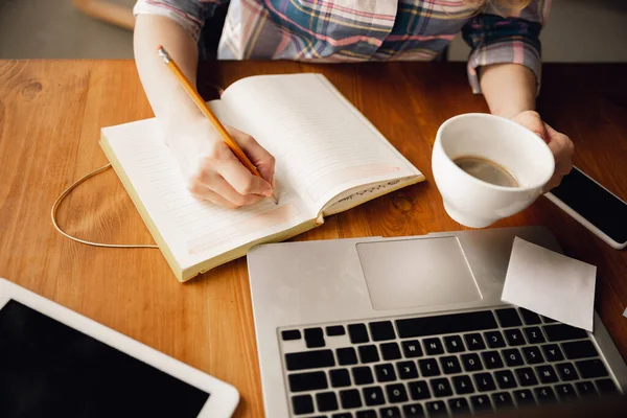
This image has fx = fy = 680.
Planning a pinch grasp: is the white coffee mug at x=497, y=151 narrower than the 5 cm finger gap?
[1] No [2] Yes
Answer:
[1]
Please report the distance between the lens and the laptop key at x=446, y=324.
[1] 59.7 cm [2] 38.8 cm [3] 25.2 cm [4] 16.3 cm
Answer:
[1]
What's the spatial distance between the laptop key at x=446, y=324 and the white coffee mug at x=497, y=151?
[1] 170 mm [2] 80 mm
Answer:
[1]
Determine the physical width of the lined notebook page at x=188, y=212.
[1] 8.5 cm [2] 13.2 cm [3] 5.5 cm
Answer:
[2]
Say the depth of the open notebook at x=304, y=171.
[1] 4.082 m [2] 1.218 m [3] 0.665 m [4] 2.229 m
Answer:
[3]
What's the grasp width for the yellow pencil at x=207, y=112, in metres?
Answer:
0.008 m
